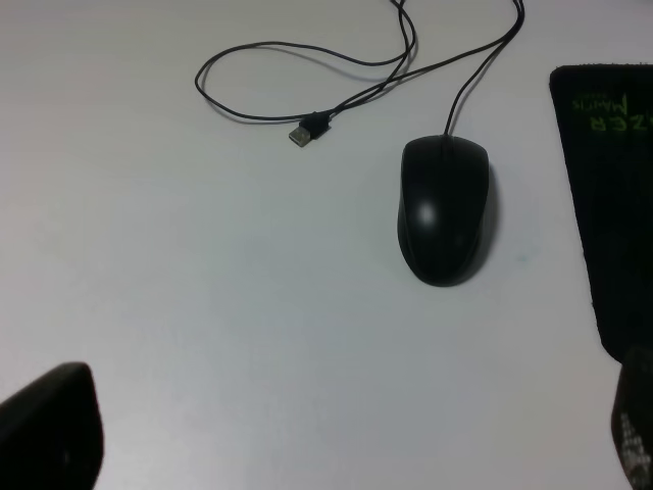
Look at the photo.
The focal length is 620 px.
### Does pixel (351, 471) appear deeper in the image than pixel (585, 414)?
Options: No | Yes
Yes

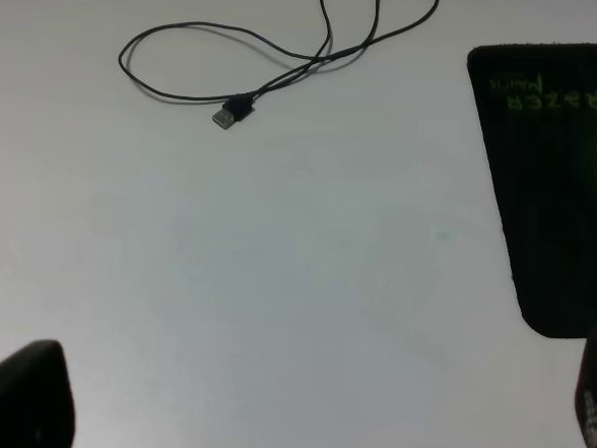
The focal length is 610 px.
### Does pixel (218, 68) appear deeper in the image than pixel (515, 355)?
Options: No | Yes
Yes

